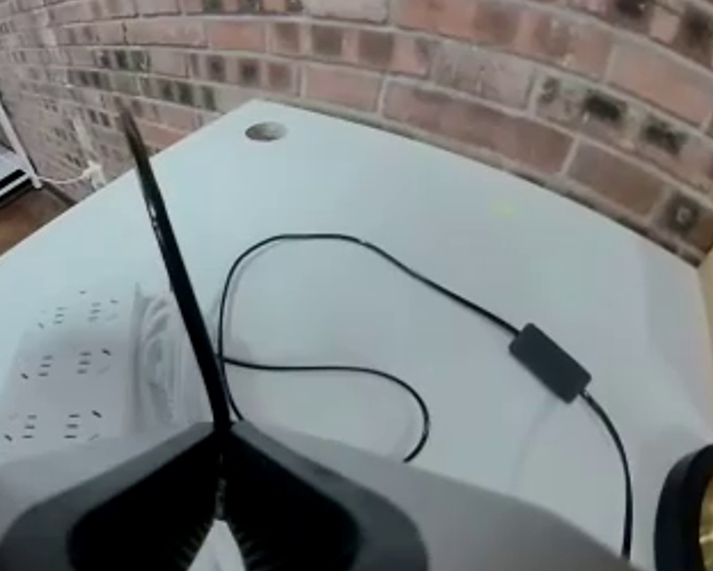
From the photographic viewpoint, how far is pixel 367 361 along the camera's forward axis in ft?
0.813

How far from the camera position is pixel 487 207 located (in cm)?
38.3

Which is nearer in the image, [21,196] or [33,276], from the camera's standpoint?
[33,276]

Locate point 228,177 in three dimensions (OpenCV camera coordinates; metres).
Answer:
(-0.139, -0.122, 0.359)

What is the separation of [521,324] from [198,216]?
1.001 ft

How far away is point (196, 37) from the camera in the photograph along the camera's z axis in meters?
0.455

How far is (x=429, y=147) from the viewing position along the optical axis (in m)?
0.451

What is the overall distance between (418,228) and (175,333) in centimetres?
24.3

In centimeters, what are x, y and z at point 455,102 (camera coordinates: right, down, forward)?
(13.0, -21.6, 40.6)

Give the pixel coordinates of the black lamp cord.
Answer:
(177, 290)

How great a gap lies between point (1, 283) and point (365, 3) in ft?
1.693

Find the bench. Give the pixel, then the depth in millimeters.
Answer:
[461, 221], 361 millimeters

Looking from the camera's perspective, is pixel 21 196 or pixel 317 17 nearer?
pixel 317 17

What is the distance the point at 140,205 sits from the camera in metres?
0.311

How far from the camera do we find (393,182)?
390 mm

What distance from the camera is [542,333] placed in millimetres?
255

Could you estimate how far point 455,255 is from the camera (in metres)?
0.328

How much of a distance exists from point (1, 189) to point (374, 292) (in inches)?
82.01

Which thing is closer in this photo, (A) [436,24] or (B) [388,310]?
(B) [388,310]
